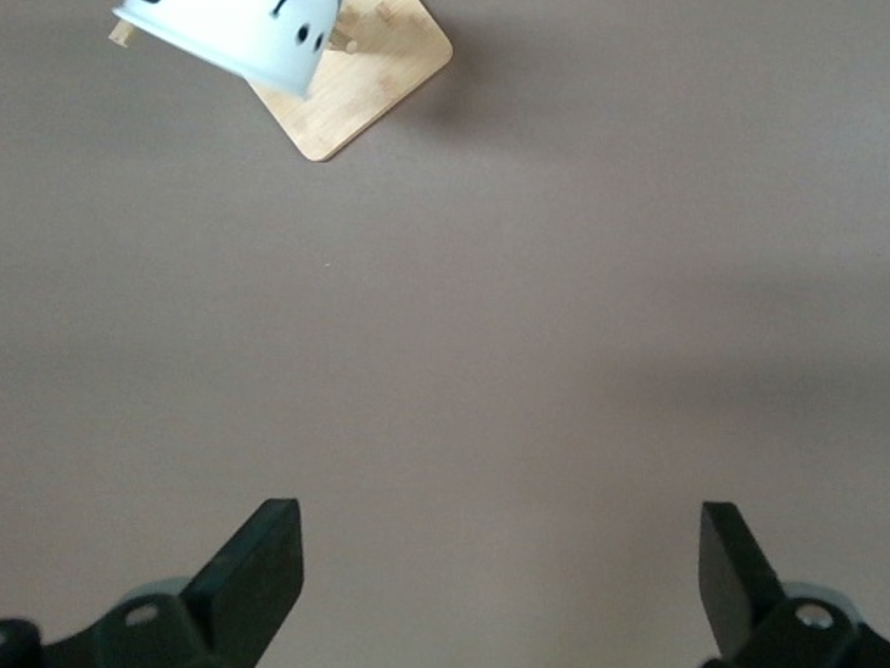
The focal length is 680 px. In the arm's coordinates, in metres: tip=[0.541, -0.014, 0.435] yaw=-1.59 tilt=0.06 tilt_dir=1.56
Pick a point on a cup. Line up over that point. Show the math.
Cup: at (256, 11)
Where the gripper would land: (561, 308)
Offset right in the image: about -0.122 m
Offset up in the image: about 0.172 m
Image right, in the arm's axes = (cos(yaw), sin(yaw)) = (cos(-1.59), sin(-1.59)) = (-0.019, -1.000)
Image up, in the arm's axes = (-sin(yaw), cos(yaw)) = (1.000, -0.019)
Move = offset right * image right + offset up * image up = -0.122 * (-0.019, -1.000) + 0.172 * (1.000, -0.019) = (0.174, 0.119) m
Target = tip + move = (0.541, -0.014) + (0.174, 0.119) = (0.715, 0.105) m
Distance to move = sqrt(0.174^2 + 0.119^2) = 0.211 m
Lined up before the move (within 0.02 m)? 0.211 >= 0.02, so no
